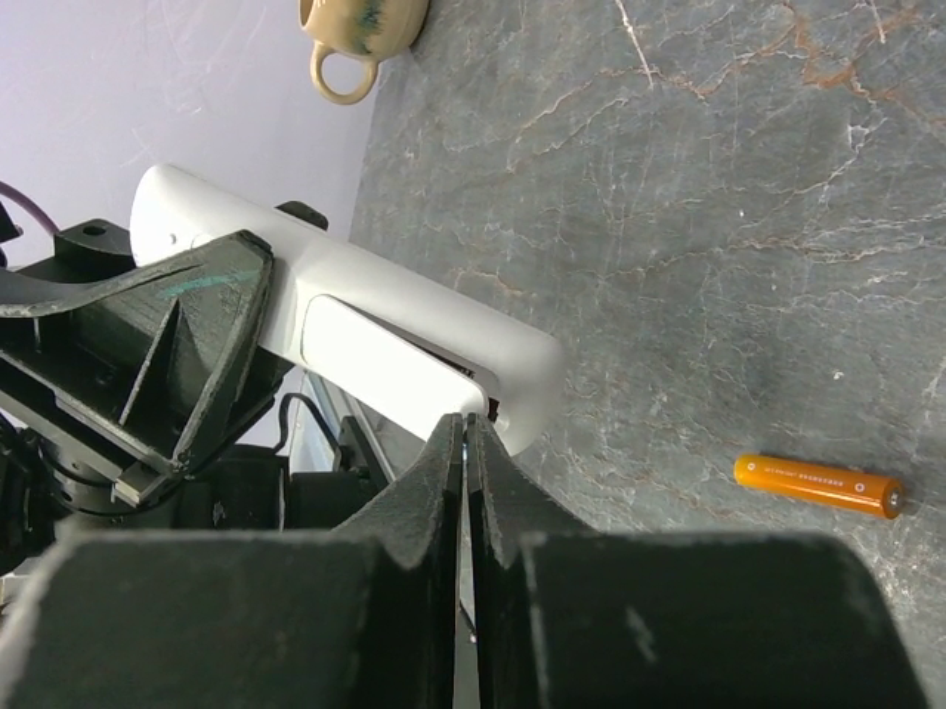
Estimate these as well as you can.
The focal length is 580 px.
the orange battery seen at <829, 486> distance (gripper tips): 99 millimetres.
